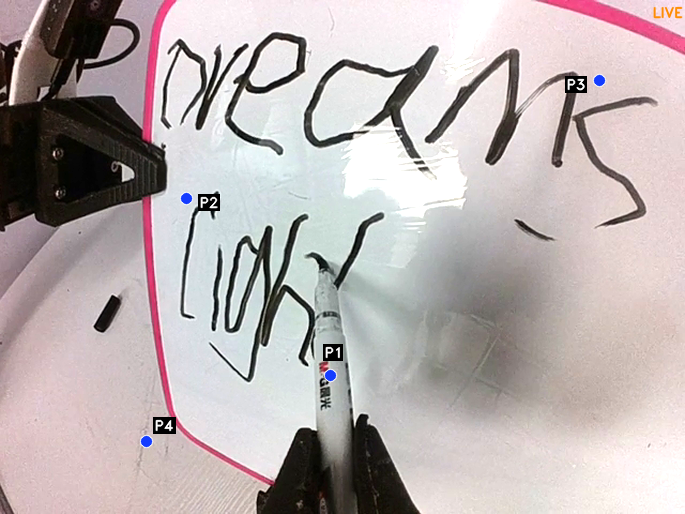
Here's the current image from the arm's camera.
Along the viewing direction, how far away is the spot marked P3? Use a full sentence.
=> From the lens, the spot marked P3 is about 0.081 meters away.
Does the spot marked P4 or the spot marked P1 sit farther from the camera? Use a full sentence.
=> Between the spot marked P4 and the spot marked P1, the one lying at greater depth is the spot marked P4.
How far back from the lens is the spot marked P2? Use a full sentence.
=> The camera is separated from the spot marked P2 by 0.156 meters.
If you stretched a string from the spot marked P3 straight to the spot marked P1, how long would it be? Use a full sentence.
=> The spot marked P3 and the spot marked P1 are 0.117 meters apart.
